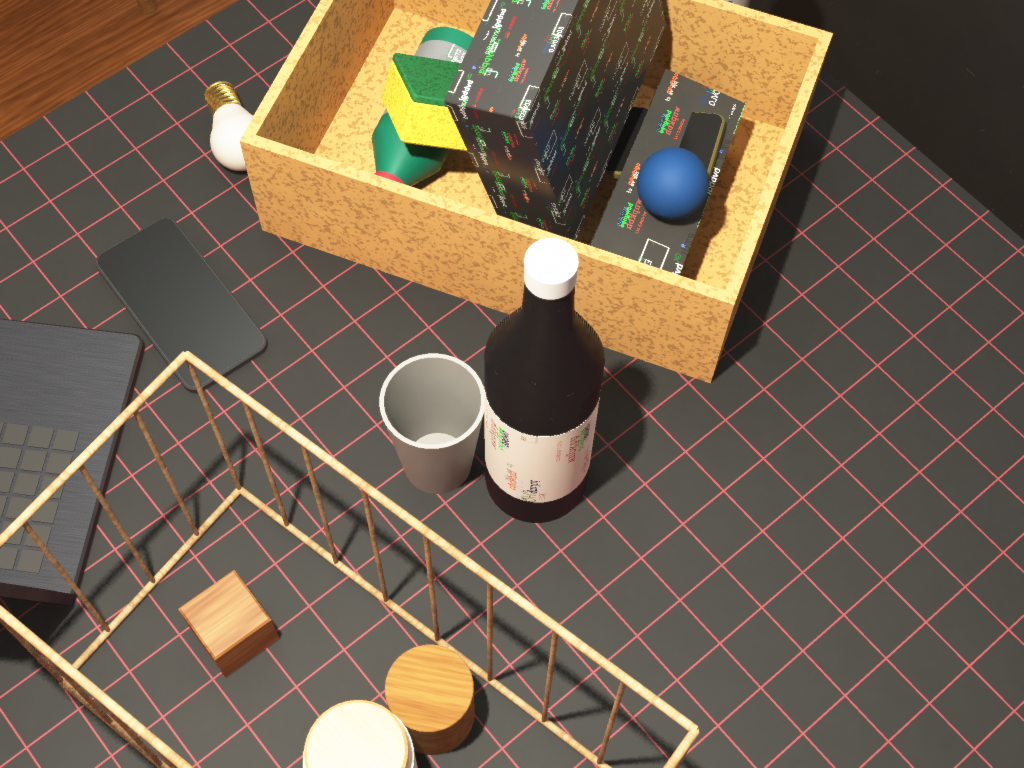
Point (776, 373) and the bulb at (227, 124) are 47.8 centimetres apart.
Along the camera's viewing axis, the cylinder at (432, 697) is 92.8 centimetres out.
Between the bulb at (227, 124) and the bottle at (542, 392), the one more in the foreground is the bottle.
From the viewpoint of this photo, the phone at (180, 301) is 112.5 centimetres away.
The depth of point (754, 42) is 114.0 centimetres.
